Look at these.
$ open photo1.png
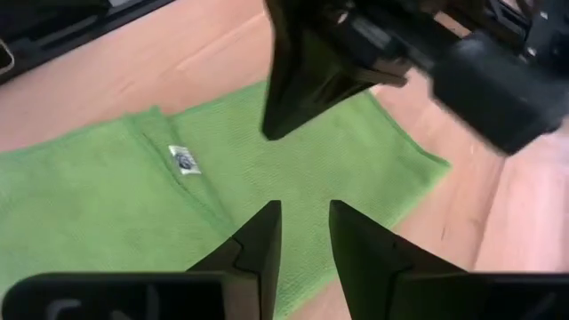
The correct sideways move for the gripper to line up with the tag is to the left.
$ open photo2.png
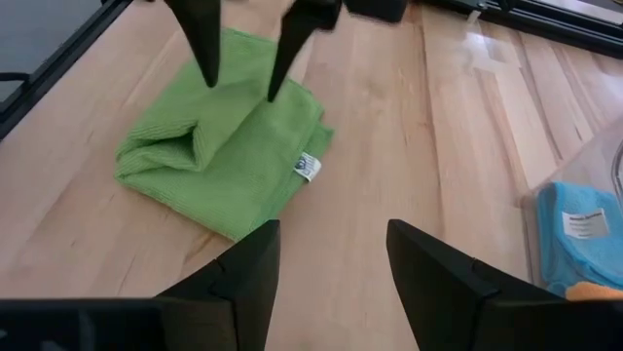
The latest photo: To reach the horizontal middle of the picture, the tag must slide left.
